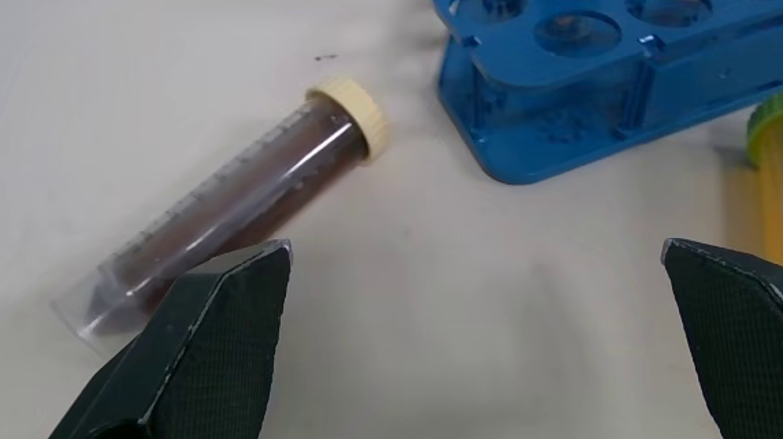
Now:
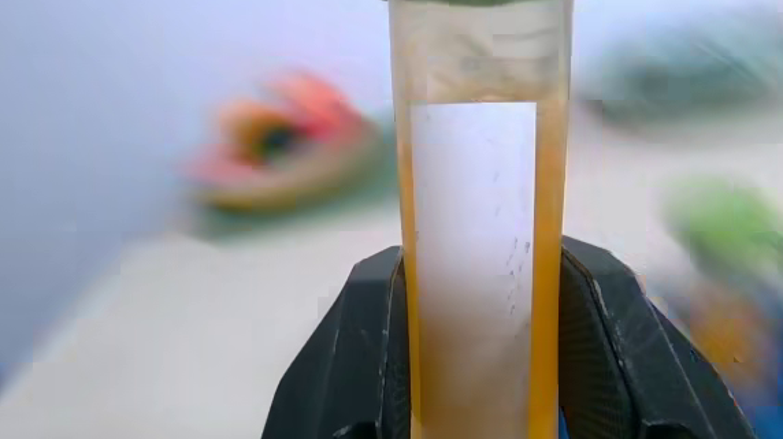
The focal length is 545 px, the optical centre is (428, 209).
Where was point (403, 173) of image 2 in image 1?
moved
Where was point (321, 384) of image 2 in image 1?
on the gripper
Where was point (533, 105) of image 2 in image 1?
moved
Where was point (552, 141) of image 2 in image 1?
moved
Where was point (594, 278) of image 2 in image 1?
on the gripper
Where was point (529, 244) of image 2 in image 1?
moved
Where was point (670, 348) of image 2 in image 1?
on the gripper
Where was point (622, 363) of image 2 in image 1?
on the gripper
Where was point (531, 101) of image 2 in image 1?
moved
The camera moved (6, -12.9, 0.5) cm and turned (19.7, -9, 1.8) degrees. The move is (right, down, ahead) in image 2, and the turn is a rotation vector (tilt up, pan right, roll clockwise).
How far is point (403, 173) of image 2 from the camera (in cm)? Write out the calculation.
In image 1: it moved, so can't triangulate
Estimated depth ≈ 8.5 cm
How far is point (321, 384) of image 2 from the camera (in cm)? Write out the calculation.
In image 1: it moves with the camera, so can't triangulate
Estimated depth ≈ 6.3 cm
